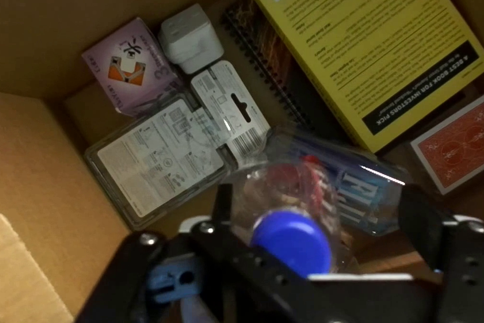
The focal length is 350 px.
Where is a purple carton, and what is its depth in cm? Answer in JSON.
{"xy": [131, 67], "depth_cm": 31.0}
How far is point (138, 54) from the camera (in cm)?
31.0
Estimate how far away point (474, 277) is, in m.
0.089
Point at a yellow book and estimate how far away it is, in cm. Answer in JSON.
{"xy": [373, 57], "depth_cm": 32.9}
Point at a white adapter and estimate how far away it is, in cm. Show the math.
Location: (191, 38)
Edge pixels: (175, 15), (204, 68)
Apparent size = √((204 − 175)² + (68 − 15)²) = 60 px
Real size ≈ 5.7 cm
Depth = focal length × real size ÷ apparent size = 350 × 5.7 ÷ 60 = 33.2 cm
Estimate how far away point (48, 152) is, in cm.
30.5
